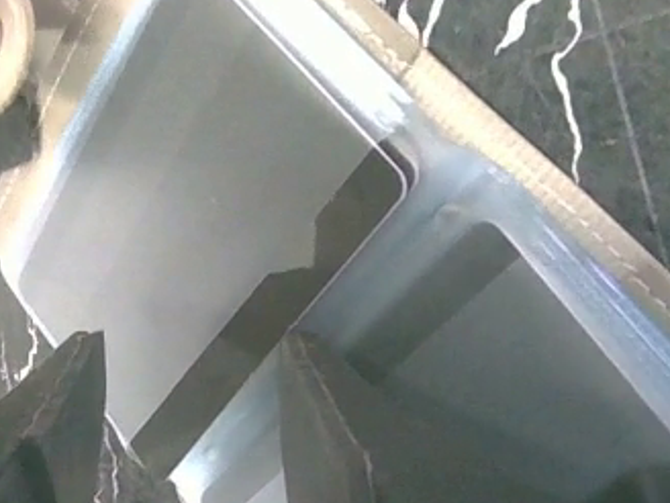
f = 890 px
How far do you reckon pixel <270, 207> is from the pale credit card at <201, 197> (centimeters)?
Roughly 1.5 cm.
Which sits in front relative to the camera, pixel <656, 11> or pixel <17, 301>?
Pixel <656, 11>.
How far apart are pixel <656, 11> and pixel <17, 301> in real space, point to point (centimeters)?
Roughly 14.8 cm.
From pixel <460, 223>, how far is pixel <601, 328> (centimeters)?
Roughly 2.4 cm.
